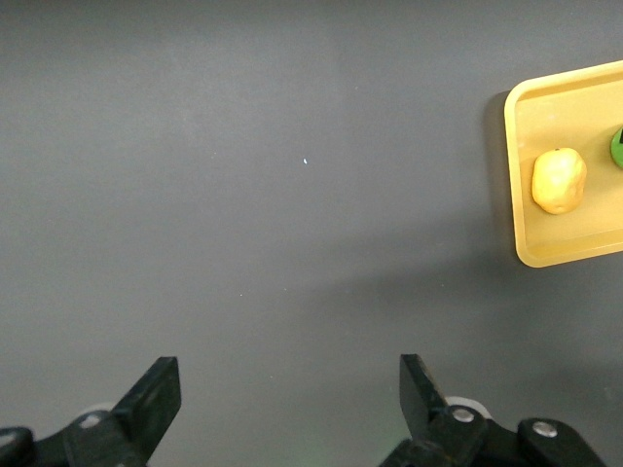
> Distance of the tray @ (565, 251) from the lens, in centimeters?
55.9 centimetres
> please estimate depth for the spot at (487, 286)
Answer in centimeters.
58.3 centimetres
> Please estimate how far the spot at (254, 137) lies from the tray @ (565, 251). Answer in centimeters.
48.6 centimetres
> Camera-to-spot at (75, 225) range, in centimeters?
53.9 centimetres
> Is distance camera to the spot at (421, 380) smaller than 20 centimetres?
yes
